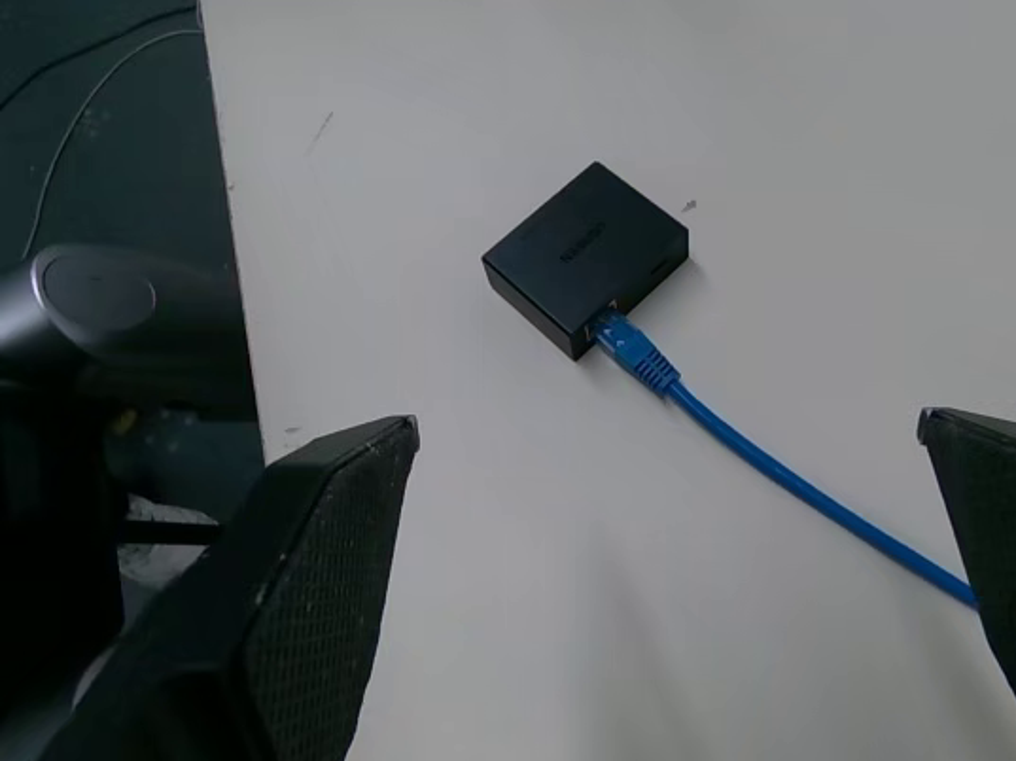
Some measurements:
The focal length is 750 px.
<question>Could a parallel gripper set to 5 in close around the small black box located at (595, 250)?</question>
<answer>yes</answer>
